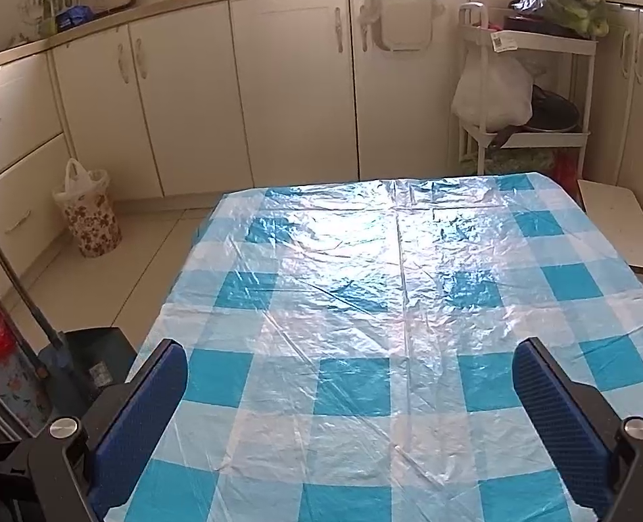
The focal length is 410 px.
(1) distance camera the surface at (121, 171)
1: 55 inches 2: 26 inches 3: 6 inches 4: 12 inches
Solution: 1
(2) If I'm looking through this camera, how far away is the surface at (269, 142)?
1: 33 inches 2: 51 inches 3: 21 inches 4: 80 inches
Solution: 2
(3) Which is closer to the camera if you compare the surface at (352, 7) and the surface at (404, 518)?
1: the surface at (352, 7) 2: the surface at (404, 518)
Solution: 2
